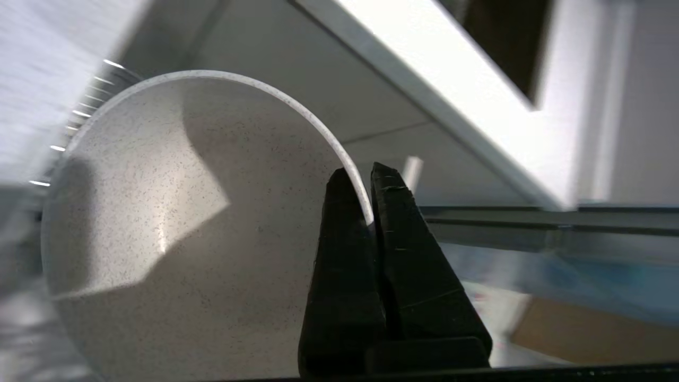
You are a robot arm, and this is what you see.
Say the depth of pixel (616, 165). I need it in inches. 22.2 in
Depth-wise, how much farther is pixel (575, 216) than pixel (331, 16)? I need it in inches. 10.2 in
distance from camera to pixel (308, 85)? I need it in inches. 20.5 in
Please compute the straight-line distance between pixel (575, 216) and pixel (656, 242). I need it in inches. 4.8 in
